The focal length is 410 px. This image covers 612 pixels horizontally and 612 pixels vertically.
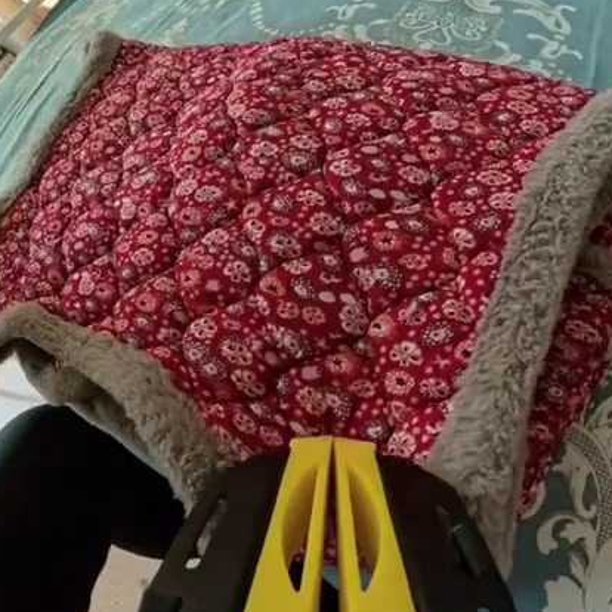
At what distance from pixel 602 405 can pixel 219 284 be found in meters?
0.28

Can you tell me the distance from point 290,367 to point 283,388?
13mm

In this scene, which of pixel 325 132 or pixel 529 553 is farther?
pixel 325 132

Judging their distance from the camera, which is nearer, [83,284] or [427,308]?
[427,308]

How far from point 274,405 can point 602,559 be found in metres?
0.24

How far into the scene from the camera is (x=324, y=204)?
0.924ft

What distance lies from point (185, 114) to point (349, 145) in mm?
170

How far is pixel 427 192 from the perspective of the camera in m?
0.27

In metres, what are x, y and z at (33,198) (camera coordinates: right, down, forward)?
(-0.295, -0.140, 0.416)

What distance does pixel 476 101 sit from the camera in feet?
0.97

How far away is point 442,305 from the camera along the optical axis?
0.23 m

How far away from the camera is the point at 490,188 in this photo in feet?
0.83

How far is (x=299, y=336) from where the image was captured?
252 mm

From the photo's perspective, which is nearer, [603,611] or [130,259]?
[603,611]

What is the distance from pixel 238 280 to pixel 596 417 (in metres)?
0.26

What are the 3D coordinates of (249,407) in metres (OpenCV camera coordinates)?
(-0.036, 0.061, 0.249)

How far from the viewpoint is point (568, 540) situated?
207mm

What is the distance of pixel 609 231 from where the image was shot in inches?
9.65

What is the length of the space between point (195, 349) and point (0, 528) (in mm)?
291

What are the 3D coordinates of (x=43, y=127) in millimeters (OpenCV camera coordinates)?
(-304, -235, 439)

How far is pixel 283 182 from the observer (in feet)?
0.97
